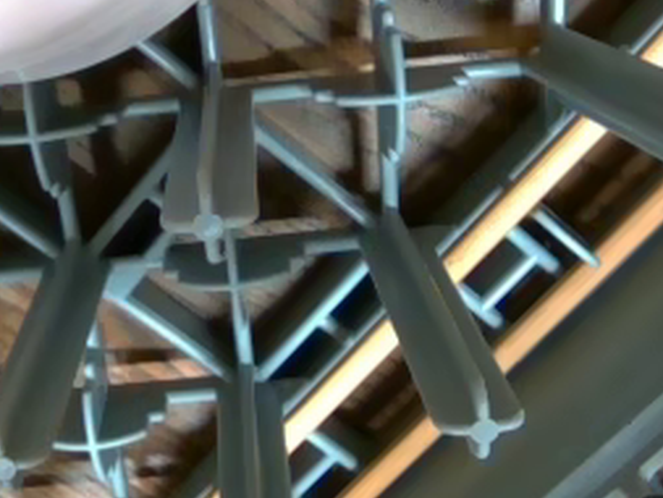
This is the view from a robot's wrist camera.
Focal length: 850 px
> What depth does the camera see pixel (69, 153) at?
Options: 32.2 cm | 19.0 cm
19.0 cm
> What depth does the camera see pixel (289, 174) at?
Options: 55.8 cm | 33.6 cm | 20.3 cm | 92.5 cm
20.3 cm
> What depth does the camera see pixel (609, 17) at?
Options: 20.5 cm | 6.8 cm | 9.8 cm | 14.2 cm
20.5 cm
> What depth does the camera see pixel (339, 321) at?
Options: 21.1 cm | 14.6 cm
21.1 cm
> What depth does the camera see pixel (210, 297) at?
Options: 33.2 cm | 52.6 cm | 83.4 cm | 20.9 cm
20.9 cm
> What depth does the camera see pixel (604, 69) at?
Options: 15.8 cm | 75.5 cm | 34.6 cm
15.8 cm
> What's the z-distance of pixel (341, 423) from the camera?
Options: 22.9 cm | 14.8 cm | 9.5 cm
22.9 cm
